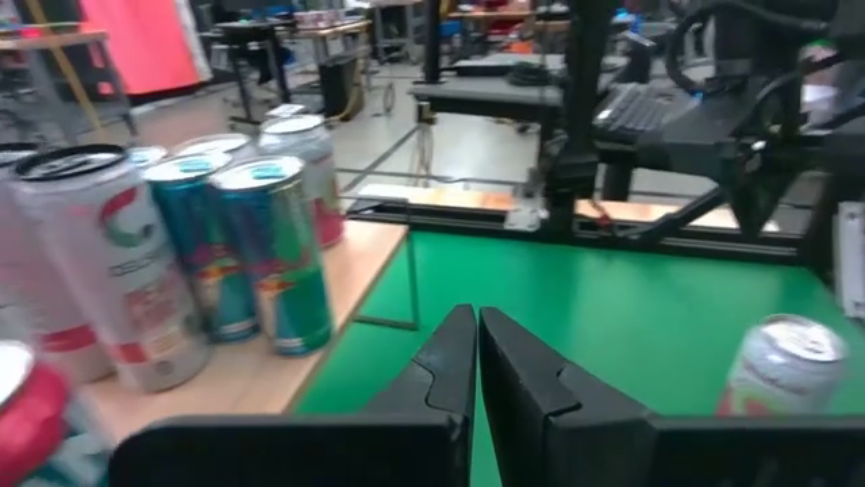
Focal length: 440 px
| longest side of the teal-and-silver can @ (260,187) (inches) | 5 |
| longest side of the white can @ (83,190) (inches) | 6 |
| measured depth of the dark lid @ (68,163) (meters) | 0.23 |
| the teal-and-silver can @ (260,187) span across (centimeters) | 5 |
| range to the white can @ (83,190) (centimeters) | 22 |
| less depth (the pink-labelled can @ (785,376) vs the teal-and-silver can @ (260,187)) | teal-and-silver can |
